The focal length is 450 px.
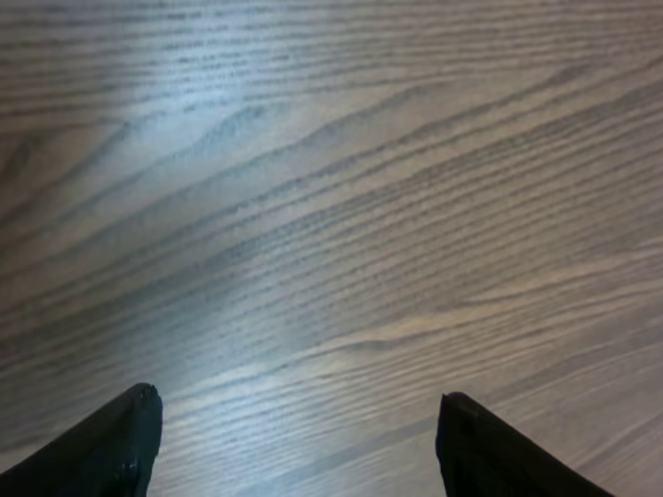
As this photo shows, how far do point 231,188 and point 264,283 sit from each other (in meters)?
0.047

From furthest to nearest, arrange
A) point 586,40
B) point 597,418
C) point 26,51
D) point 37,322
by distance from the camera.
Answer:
point 597,418 > point 586,40 > point 37,322 > point 26,51

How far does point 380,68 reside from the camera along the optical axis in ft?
0.663

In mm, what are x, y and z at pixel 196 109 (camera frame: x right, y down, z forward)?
(-53, -55, 174)

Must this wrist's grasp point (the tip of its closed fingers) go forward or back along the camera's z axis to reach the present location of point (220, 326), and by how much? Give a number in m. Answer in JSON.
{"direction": "forward", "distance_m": 0.108}

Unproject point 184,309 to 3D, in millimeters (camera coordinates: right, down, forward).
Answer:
(-65, 27, 194)

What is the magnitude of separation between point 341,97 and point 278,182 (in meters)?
0.047

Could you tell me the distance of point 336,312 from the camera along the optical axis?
228 millimetres

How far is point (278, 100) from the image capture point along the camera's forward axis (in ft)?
0.612

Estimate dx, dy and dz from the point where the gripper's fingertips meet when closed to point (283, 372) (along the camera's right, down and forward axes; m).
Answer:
(-0.017, 0.028, 0.130)

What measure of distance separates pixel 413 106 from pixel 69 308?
0.575ft

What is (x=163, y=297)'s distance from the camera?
0.188 metres

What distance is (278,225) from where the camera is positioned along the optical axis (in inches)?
7.94

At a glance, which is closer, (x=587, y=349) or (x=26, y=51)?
(x=26, y=51)

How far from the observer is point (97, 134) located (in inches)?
6.35

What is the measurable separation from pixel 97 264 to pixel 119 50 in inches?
3.22

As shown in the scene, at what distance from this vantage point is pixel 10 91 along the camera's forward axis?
0.147 m

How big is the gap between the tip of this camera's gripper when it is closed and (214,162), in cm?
11.9

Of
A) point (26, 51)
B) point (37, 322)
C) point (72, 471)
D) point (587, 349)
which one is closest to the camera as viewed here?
point (72, 471)

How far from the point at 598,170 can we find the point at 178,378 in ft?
0.872

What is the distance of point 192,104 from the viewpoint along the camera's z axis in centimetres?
17.3

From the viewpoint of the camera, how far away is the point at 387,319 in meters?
0.243

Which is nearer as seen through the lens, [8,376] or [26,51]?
[26,51]

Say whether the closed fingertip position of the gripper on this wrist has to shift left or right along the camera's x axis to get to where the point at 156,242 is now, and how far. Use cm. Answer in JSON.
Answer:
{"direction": "left", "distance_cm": 6.5}

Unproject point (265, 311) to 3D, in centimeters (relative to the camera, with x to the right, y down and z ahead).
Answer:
(-3.1, 3.0, 21.1)

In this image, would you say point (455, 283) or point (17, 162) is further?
point (455, 283)

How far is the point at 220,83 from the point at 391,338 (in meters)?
0.156
